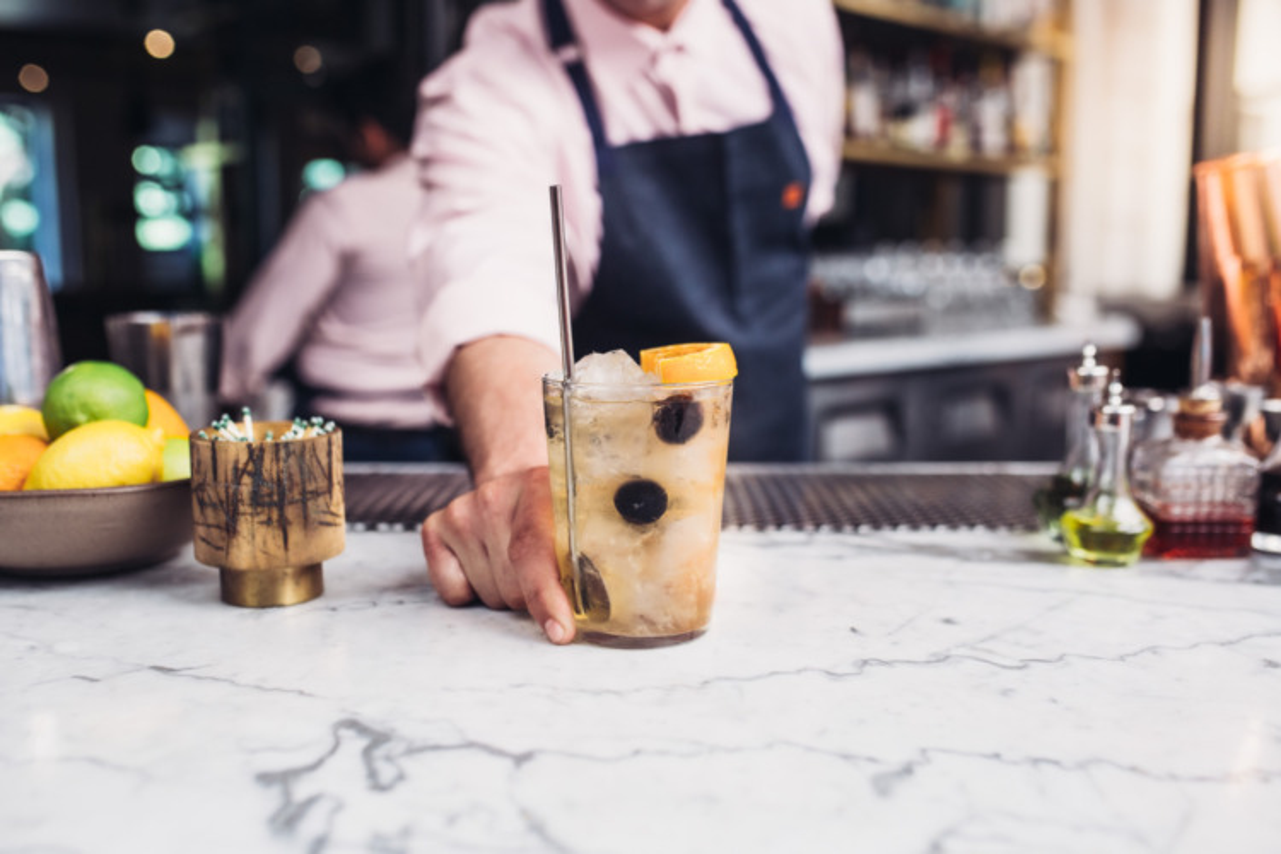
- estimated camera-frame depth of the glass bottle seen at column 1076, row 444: 95.3 cm
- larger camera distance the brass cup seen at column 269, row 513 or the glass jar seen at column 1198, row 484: The glass jar
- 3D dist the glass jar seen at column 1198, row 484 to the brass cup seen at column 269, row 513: 51.3 cm
